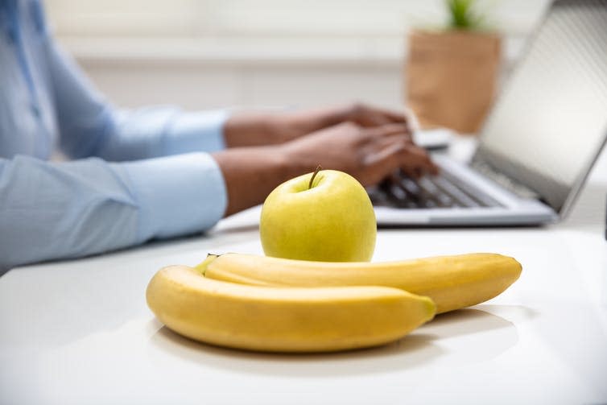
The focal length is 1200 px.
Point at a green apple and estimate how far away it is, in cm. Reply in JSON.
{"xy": [319, 219], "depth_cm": 77.3}
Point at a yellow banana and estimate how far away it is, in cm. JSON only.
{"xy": [398, 274], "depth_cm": 73.8}
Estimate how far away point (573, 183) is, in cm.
99.8
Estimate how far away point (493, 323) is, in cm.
76.6
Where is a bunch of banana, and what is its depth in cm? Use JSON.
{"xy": [317, 299], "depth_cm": 69.7}
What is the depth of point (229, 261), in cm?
75.5
